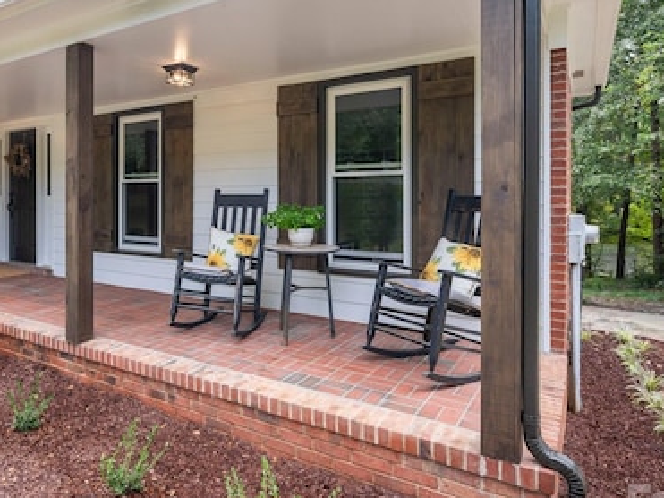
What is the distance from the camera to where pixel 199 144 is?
4863mm

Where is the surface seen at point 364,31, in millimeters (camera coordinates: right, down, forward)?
(195, -1416, 3233)

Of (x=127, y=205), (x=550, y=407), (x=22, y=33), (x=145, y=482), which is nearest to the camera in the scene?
(x=145, y=482)

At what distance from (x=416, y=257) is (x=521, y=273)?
1961 mm

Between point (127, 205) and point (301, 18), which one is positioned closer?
point (301, 18)

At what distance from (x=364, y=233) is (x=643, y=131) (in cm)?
728

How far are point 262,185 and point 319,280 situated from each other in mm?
1037

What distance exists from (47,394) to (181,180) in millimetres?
2565

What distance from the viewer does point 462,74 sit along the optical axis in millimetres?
3739

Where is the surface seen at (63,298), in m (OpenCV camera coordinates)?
(-2.66, 0.49, 4.63)

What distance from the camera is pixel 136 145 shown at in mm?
5315

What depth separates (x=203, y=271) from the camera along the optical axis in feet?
12.4

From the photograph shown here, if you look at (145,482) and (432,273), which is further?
(432,273)

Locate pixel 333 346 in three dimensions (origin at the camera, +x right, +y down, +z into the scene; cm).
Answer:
(-2, 65, 354)

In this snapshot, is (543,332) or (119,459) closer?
(119,459)

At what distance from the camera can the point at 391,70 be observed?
13.0 ft

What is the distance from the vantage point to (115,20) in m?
2.83

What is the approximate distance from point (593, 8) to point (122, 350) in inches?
142

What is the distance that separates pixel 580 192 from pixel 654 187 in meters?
1.47

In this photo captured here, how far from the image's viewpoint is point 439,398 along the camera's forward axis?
2709mm

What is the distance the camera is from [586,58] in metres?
4.42

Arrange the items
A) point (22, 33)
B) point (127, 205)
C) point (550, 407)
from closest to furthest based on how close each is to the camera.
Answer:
1. point (550, 407)
2. point (22, 33)
3. point (127, 205)

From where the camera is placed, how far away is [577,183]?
1035 cm
